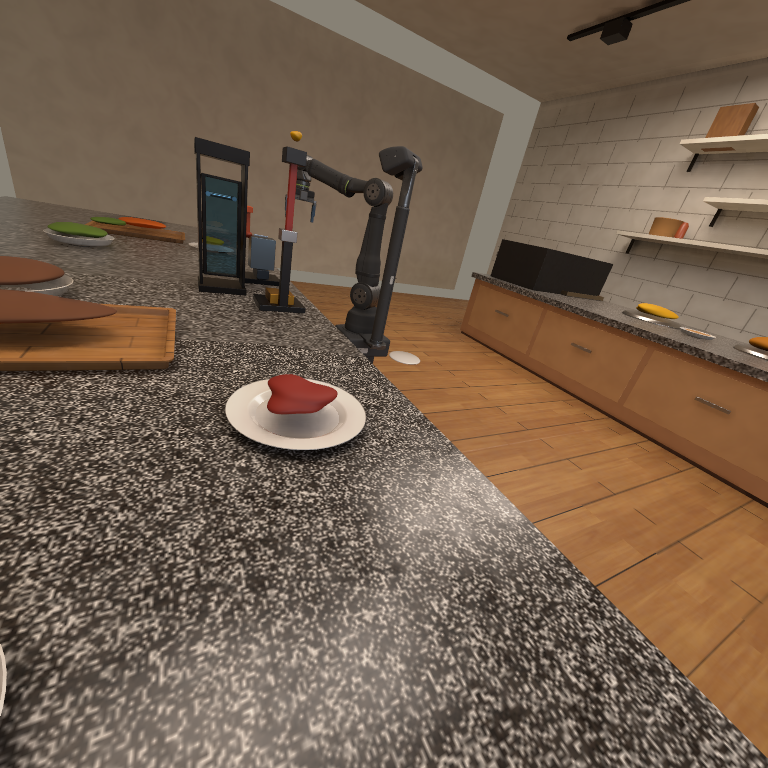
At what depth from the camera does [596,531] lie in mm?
2000

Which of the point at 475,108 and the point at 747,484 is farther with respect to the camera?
the point at 475,108

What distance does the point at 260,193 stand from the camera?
256.12 inches

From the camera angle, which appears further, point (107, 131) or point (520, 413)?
point (107, 131)

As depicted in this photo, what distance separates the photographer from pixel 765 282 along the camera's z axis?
168.41 inches

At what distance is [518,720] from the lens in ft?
1.178

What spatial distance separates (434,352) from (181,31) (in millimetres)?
6072

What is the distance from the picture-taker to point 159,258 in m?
1.881

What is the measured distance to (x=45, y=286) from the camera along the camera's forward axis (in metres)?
1.142

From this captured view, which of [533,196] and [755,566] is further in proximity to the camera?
[533,196]

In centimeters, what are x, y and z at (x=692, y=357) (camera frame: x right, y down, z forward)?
(262.0, -22.5, 294.8)

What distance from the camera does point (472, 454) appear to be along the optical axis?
2.456 m

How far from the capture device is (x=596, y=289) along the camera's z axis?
16.404ft

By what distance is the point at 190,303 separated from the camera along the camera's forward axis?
52.05 inches

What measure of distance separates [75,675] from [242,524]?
0.209 meters

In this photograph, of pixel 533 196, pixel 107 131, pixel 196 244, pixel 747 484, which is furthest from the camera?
pixel 533 196

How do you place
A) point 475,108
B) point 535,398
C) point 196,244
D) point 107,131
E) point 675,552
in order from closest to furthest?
1. point 675,552
2. point 196,244
3. point 535,398
4. point 107,131
5. point 475,108

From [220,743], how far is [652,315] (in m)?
5.232

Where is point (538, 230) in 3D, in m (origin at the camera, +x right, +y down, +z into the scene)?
(3.115, -3.095, 6.997)

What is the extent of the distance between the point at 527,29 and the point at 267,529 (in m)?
6.853

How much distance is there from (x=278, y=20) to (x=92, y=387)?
7.606 meters

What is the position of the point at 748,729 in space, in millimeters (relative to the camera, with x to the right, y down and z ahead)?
(1298, 1230, 1236)

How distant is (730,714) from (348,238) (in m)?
7.998
